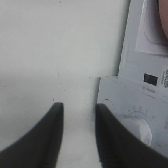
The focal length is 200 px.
I want to touch the dial @ column 138, row 126. How should I move, in my own frame?
A: left by 6 cm; up by 7 cm; forward by 8 cm
B: right by 6 cm; down by 7 cm; forward by 8 cm
C: left by 6 cm; down by 7 cm; forward by 8 cm
D: right by 6 cm; up by 7 cm; forward by 8 cm
-> B
